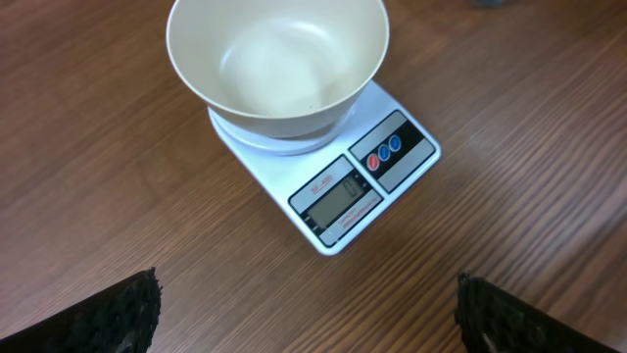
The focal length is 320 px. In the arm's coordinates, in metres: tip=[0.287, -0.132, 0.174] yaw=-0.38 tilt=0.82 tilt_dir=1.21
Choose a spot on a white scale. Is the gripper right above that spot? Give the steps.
White scale: pixel (334, 175)
Spot straight below the gripper: (316, 294)
Error right in the picture ~ 0.016 m
Error up in the picture ~ 0.101 m
Picture right, in the arm's axes = (cos(yaw), sin(yaw)) = (cos(-0.38), sin(-0.38)) = (0.929, -0.371)
Picture up, in the arm's axes = (-sin(yaw), cos(yaw)) = (0.371, 0.929)
Move = error right * picture right + error up * picture up = 0.016 * (0.929, -0.371) + 0.101 * (0.371, 0.929) = (0.052, 0.088) m
Target = tip + move = (0.287, -0.132) + (0.052, 0.088) = (0.339, -0.044) m
Distance to move = sqrt(0.052**2 + 0.088**2) = 0.102 m
Lined up (within 0.02 m)? 0.102 >= 0.02, so no
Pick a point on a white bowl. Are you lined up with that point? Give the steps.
White bowl: pixel (277, 59)
Spot straight below the gripper: (316, 294)
Error right in the picture ~ -0.038 m
Error up in the picture ~ 0.210 m
Picture right, in the arm's axes = (cos(yaw), sin(yaw)) = (cos(-0.38), sin(-0.38)) = (0.929, -0.371)
Picture up, in the arm's axes = (-sin(yaw), cos(yaw)) = (0.371, 0.929)
Move = error right * picture right + error up * picture up = -0.038 * (0.929, -0.371) + 0.210 * (0.371, 0.929) = (0.043, 0.209) m
Target = tip + move = (0.287, -0.132) + (0.043, 0.209) = (0.330, 0.077) m
Distance to move = sqrt(0.043**2 + 0.209**2) = 0.213 m
Lined up (within 0.02 m)? 0.213 >= 0.02, so no
